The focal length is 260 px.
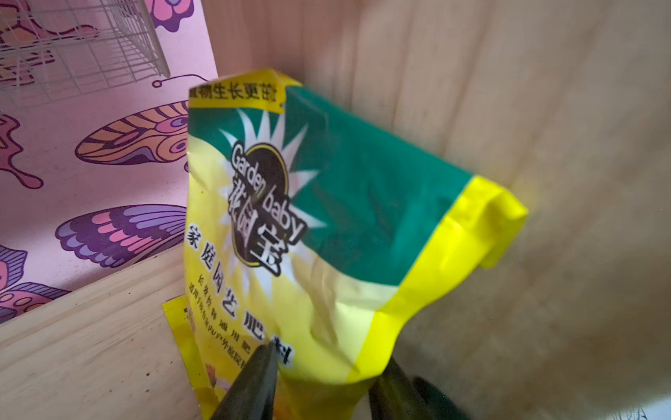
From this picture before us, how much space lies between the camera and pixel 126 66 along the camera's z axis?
27.2cm

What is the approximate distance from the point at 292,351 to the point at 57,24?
0.352 m

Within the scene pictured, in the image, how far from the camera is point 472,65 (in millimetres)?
44

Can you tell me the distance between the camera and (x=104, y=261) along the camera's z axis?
355 mm

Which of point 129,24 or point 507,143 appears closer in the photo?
point 507,143

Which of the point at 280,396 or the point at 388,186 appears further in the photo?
the point at 280,396

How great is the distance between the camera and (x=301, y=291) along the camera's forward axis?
0.255ft

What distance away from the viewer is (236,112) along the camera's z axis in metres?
0.085

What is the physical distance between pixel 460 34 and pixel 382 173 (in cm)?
2.5

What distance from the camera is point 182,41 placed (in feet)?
0.959

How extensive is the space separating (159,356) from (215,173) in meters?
0.116

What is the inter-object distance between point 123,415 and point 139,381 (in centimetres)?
1.5

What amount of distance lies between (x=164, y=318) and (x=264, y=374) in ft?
0.409

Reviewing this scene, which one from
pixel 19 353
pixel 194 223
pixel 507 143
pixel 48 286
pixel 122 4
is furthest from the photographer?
pixel 48 286

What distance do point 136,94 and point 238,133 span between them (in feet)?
0.981

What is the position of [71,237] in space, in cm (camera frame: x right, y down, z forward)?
(-33.3, 3.2, 31.7)

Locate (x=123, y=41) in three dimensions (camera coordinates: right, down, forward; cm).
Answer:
(-21.8, -16.3, 26.1)

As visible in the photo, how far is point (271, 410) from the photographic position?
0.086 metres

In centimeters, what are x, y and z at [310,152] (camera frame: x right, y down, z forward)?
(-0.7, -1.4, 6.8)

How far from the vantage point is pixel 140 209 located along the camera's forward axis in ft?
1.159

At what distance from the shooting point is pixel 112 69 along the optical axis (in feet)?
0.875

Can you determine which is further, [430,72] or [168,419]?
[168,419]

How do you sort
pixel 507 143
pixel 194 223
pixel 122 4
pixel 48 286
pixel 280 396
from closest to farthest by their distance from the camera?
pixel 507 143
pixel 280 396
pixel 194 223
pixel 122 4
pixel 48 286
